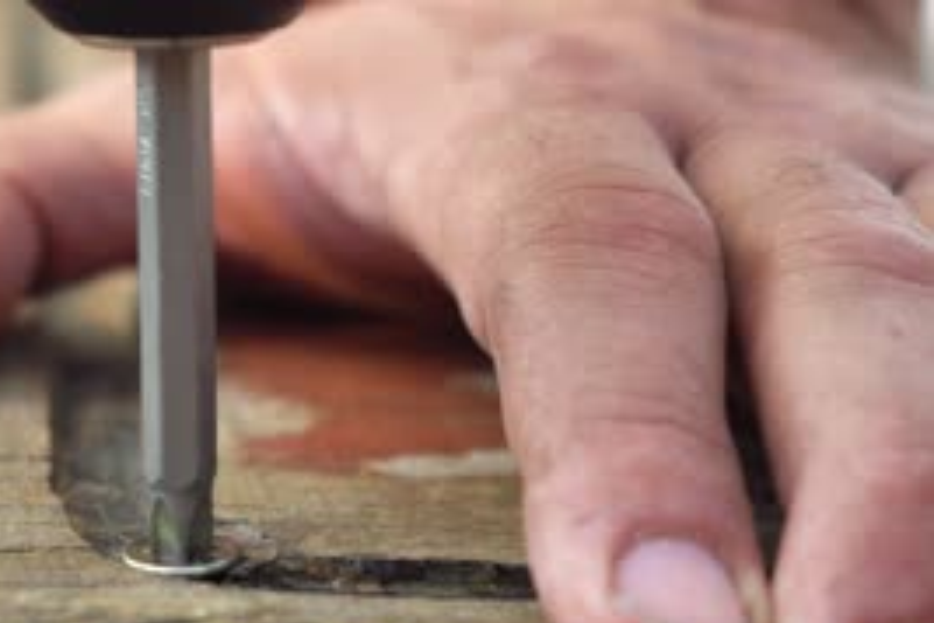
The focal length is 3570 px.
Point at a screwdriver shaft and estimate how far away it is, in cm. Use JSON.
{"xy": [176, 299], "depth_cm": 28.9}
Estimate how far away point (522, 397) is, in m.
0.292
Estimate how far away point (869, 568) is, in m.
0.271
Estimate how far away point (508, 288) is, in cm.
30.4
